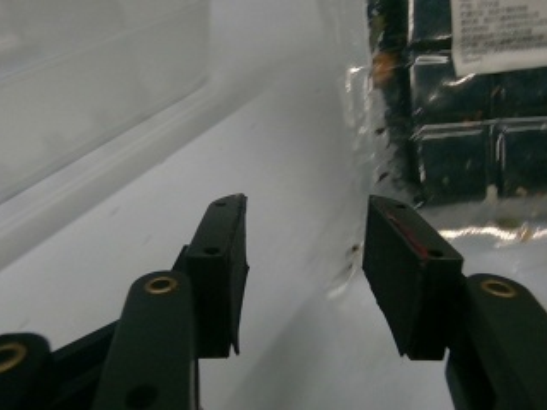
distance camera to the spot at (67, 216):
16.1 centimetres
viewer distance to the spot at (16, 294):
13.7 centimetres
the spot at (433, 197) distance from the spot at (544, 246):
5.6 centimetres
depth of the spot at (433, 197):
15.3 centimetres
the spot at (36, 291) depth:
13.9 centimetres
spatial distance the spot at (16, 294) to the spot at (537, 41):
21.4 centimetres
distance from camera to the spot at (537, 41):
13.5 centimetres
